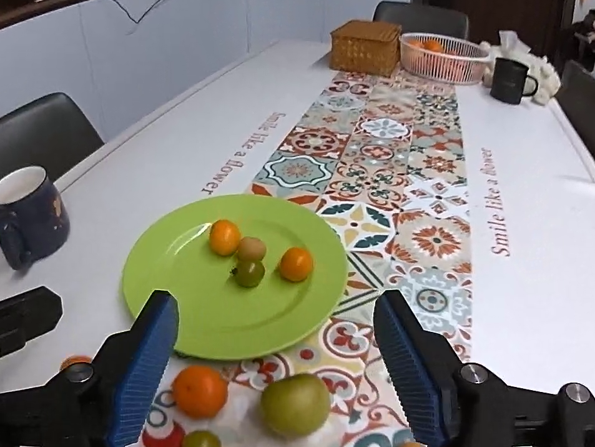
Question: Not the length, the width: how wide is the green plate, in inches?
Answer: 8.6

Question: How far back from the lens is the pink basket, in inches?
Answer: 32.5

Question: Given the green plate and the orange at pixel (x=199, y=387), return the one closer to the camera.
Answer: orange

